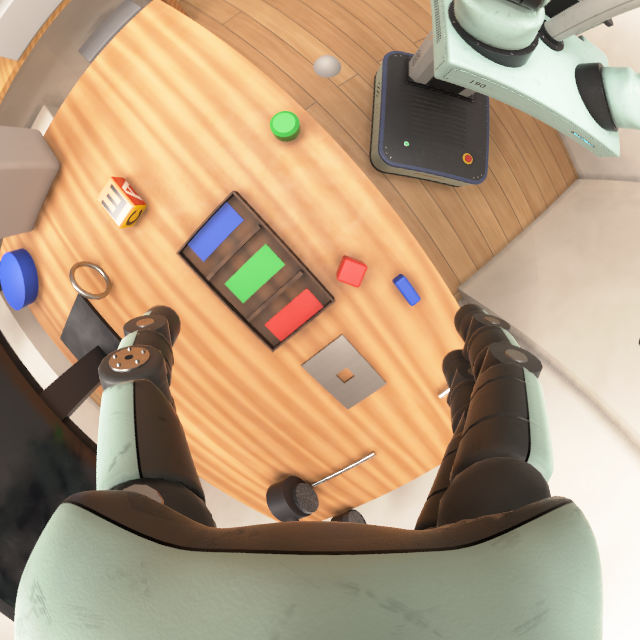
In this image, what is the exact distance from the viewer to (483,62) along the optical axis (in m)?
0.272

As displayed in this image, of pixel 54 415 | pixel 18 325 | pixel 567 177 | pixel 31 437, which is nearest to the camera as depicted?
pixel 31 437

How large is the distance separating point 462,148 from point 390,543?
49.14 inches

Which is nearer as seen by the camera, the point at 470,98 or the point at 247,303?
the point at 247,303

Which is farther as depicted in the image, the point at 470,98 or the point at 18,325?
the point at 18,325

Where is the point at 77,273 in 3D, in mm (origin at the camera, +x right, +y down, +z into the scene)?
(-485, -93, 405)

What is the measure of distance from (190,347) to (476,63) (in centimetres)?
72.0

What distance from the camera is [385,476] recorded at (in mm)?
603

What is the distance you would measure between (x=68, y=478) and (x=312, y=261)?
0.512m

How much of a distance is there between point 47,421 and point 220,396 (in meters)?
0.334

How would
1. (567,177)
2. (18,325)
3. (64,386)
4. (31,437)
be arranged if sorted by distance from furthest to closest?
1. (567,177)
2. (18,325)
3. (64,386)
4. (31,437)

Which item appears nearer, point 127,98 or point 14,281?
point 127,98

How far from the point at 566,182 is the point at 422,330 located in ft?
5.674

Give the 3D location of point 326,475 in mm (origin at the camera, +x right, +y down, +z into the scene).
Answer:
(15, 366, 589)

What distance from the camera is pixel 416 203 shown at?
120.9 cm

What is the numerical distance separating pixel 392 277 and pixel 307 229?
5.85 inches

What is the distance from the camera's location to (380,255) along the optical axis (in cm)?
40.7

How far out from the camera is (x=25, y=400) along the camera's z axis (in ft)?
0.812

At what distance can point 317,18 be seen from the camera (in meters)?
0.816

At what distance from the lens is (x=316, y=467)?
0.583 meters

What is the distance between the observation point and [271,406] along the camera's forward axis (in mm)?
512

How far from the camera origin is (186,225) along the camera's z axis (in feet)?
1.262

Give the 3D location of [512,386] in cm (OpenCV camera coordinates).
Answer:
(5.4, 1.9, 6.5)
